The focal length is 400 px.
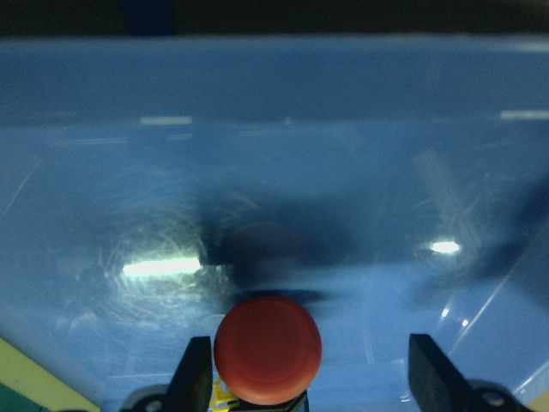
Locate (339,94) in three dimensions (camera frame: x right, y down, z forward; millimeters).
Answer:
(15, -27, 95)

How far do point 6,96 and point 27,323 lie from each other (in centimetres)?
11.7

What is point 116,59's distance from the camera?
78 millimetres

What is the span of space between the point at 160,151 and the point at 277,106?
3.4cm

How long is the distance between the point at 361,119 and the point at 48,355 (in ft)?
0.578

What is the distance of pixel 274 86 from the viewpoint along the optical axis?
0.302ft

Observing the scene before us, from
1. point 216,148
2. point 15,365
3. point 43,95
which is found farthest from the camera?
point 15,365

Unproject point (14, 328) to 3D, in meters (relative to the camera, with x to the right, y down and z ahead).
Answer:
(-0.109, 0.050, 0.164)

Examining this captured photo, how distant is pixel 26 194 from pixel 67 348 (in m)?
0.098

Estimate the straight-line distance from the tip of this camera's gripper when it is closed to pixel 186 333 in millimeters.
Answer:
55

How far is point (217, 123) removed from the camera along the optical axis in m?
0.100

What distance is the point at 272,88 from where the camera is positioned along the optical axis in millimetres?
92

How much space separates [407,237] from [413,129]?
1.79 inches

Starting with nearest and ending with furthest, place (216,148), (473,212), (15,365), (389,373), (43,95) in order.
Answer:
(43,95)
(216,148)
(473,212)
(15,365)
(389,373)

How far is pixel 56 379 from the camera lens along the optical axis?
0.199m

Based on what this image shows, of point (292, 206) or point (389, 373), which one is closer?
point (292, 206)

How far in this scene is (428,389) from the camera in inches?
5.06

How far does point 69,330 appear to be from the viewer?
6.62 inches

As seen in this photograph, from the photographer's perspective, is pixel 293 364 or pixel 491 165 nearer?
pixel 491 165

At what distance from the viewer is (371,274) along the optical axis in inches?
5.97

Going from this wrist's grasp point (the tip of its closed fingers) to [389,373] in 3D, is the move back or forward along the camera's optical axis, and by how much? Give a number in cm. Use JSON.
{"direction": "forward", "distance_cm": 6.1}

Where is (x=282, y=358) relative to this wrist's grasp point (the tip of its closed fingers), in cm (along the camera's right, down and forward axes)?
(-1.0, -0.6, -2.3)

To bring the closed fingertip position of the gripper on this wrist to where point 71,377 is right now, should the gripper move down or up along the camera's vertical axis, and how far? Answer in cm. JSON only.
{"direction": "down", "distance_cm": 2.8}

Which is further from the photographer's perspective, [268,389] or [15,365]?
[15,365]

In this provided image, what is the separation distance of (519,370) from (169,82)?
0.563ft

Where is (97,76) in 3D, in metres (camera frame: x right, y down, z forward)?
(-0.036, -0.027, 0.081)

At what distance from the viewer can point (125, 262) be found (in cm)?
13.8
